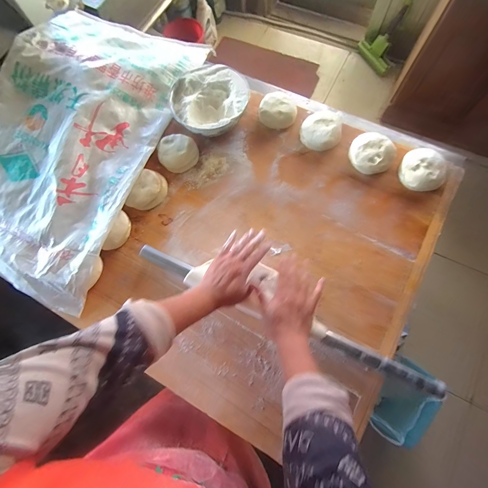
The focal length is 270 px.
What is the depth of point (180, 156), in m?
0.667
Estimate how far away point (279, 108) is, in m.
0.671
